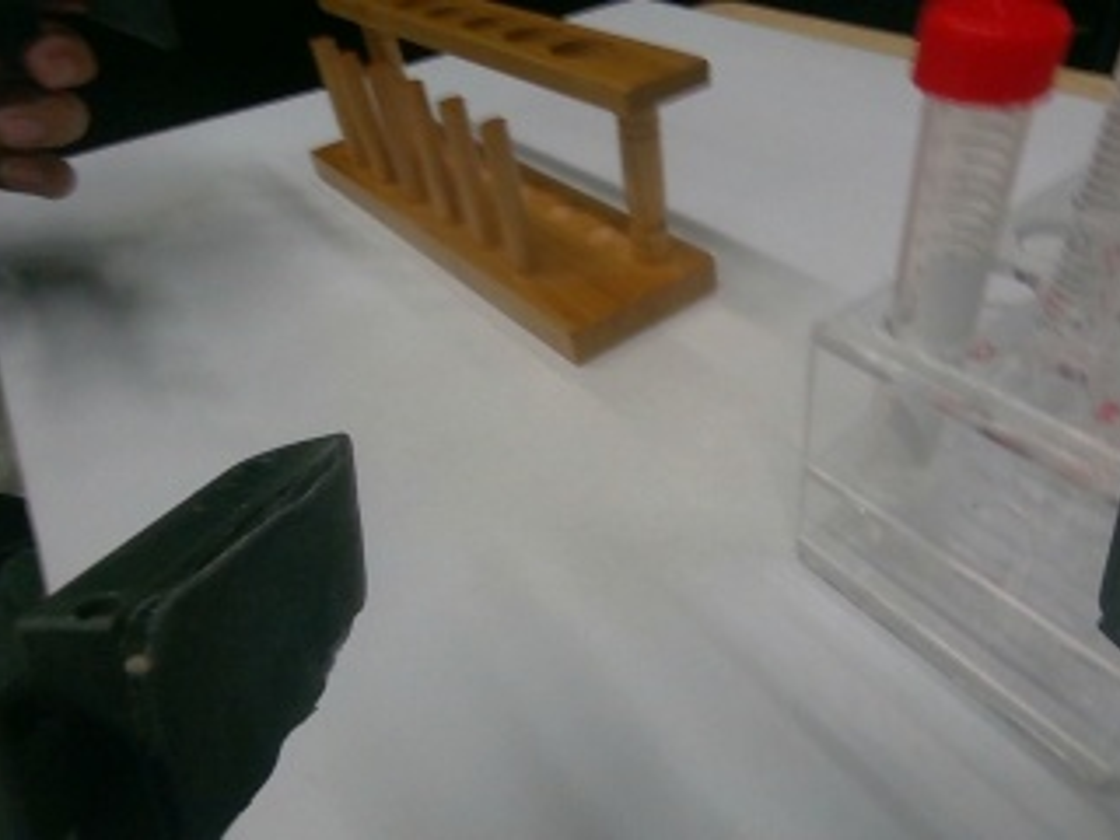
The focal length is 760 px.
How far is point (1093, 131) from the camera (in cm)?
37.7
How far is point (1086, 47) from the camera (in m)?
1.45
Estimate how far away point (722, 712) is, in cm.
16.8
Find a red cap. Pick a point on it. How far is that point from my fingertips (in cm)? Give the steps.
Where the fingertips would meet: at (713, 463), depth ≈ 11.2 cm
Red cap: at (992, 43), depth ≈ 10.7 cm
Forward = object depth − fingertip depth = 10.7 − 11.2 = -0.5 cm
Right of the fingertips ≈ 3.9 cm
Down from the fingertips ≈ -6.0 cm
Distance = √(forward² + right² + down²) = √((-0.5)² + 3.9² + (-6.0)²) = 7.2 cm
